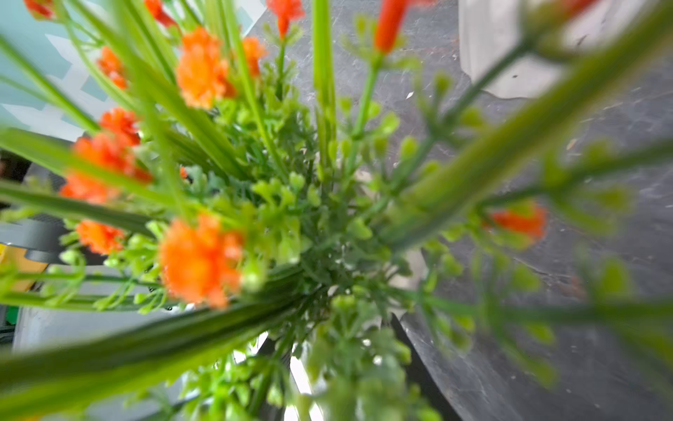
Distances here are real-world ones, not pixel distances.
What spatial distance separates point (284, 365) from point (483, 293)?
12.3cm

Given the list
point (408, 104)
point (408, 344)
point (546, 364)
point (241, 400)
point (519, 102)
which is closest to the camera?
point (241, 400)

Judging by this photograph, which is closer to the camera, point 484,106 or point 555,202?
point 555,202

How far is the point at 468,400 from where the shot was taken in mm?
129

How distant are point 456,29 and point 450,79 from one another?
0.147ft

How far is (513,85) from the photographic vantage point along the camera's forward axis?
14.9cm

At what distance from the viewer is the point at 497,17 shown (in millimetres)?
120

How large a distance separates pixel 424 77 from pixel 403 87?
1.7 cm

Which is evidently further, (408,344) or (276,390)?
(408,344)

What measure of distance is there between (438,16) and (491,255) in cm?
19.2

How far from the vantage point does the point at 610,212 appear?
122mm

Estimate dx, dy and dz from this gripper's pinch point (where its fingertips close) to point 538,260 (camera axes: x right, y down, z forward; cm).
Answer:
(11.5, -2.1, 3.5)

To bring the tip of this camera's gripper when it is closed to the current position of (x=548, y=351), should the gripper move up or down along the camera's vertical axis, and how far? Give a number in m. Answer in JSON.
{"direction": "down", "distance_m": 0.019}

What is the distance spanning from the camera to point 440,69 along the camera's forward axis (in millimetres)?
191

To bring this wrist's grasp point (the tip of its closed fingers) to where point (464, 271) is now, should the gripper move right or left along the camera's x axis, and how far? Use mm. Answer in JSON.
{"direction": "right", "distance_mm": 82}

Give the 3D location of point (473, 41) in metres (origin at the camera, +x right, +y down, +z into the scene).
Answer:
(0.089, -0.095, 0.147)

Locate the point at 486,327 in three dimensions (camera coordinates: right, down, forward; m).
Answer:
(0.088, 0.065, 0.133)

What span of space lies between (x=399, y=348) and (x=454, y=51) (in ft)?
0.692

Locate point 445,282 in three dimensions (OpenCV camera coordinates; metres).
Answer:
(0.072, 0.046, 0.149)

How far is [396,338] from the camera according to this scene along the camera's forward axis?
0.087 m

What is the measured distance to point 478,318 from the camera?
135 millimetres

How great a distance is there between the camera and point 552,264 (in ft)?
0.418

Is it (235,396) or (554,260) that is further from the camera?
(554,260)

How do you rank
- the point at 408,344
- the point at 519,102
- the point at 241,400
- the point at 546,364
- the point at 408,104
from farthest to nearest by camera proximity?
the point at 408,104 > the point at 519,102 > the point at 546,364 > the point at 408,344 > the point at 241,400

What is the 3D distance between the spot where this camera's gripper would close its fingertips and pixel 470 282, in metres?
0.097

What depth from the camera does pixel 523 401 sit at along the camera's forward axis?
0.119 metres

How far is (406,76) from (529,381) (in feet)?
0.688
